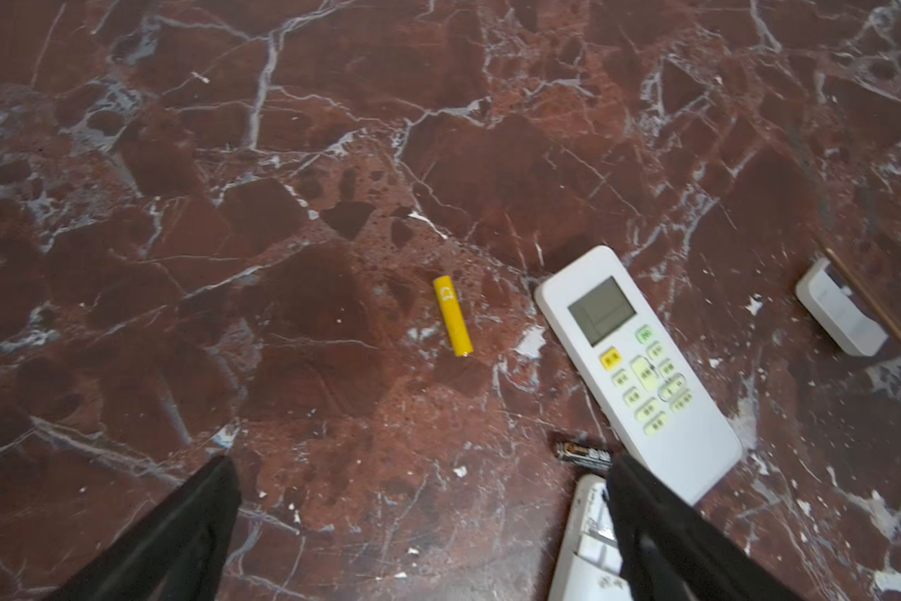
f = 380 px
Prompt: If someone blew on the white remote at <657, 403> from the side facing away from the middle of the photo, which way would it drift in the image, left or right?
Response: Left

Prompt: Between the claim that the yellow battery at <444, 287> is further left than the white remote and the claim that the white remote is further left than the yellow battery at <444, 287>, which is mistaken, the second claim or the first claim?
Response: The second claim

